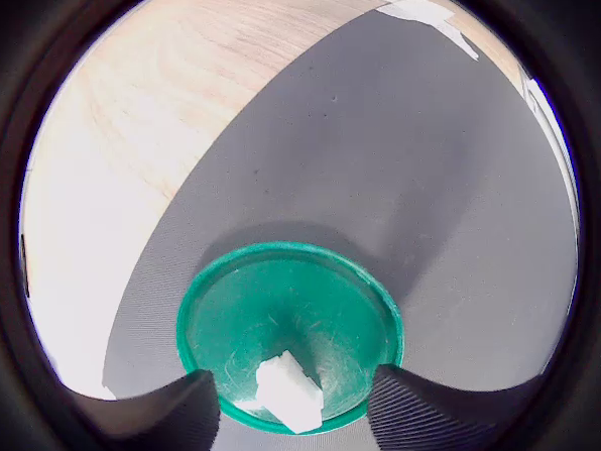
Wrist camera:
i need the depth for the surface at (164,163)
(Unit: centimeters) Just the number.
Answer: 10.3
I need the actual distance from the surface at (184,53) to the surface at (292,261), not the on-screen one. (Unit: centimeters) Just the number.
Answer: 12.1
Say the depth of the surface at (372,442). (Unit: centimeters) Just the number.
Answer: 9.6
Please report the distance between the lens and the surface at (418,53). (Unit: centimeters) Just the number.
Answer: 9.9
